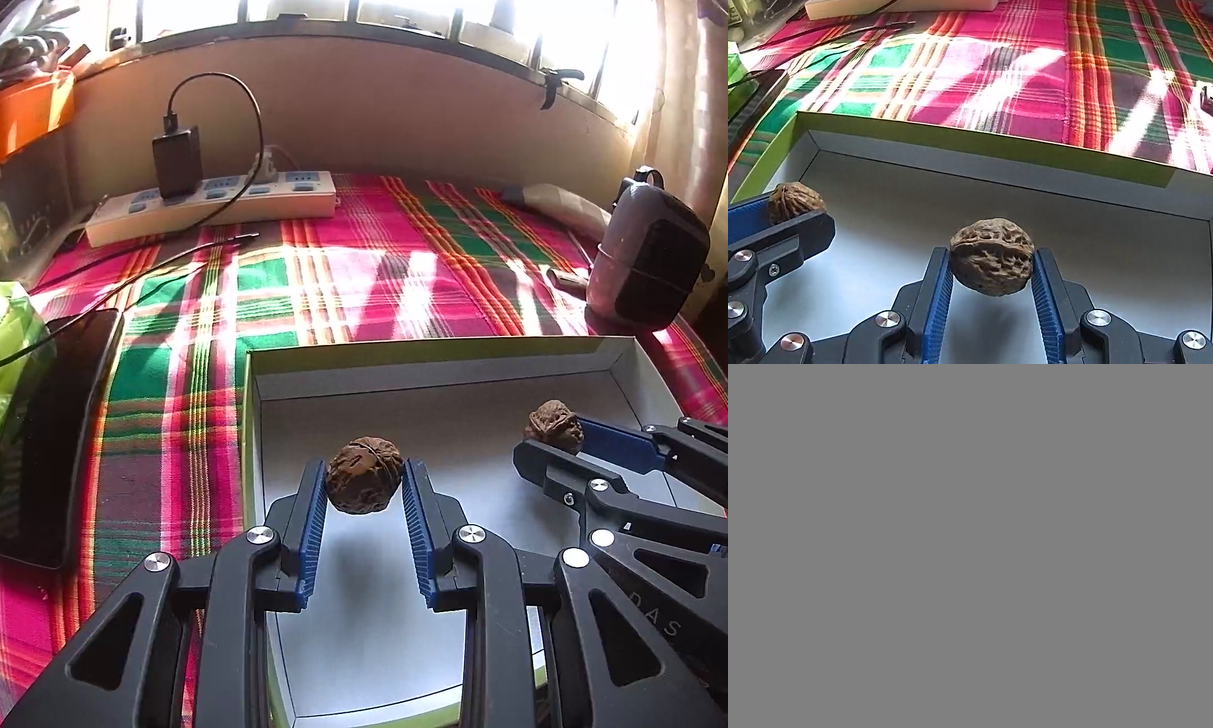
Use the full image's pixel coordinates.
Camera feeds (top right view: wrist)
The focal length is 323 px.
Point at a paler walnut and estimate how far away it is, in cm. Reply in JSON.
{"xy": [992, 255], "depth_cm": 10.6}
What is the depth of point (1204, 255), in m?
0.129
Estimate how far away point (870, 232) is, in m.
0.152
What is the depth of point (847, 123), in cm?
16.0
